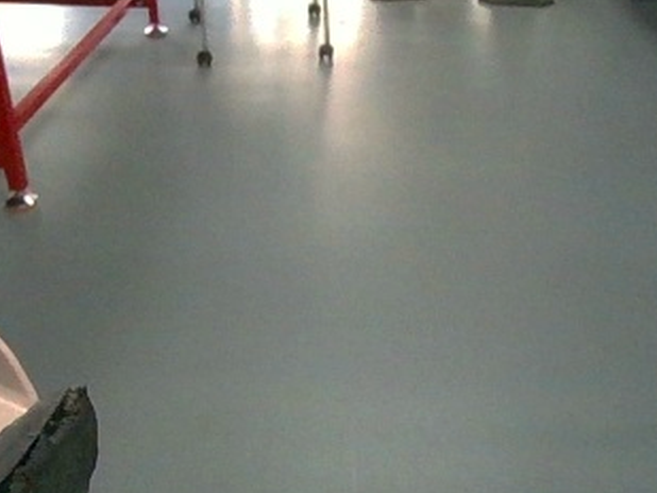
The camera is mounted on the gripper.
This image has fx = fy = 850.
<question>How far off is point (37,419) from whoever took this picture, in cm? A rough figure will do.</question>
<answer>9 centimetres</answer>
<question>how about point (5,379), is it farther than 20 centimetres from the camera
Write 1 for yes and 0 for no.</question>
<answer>1</answer>
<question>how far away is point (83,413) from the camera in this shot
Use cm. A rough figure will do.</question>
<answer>10 centimetres</answer>
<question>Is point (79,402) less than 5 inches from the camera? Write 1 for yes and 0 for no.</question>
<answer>1</answer>
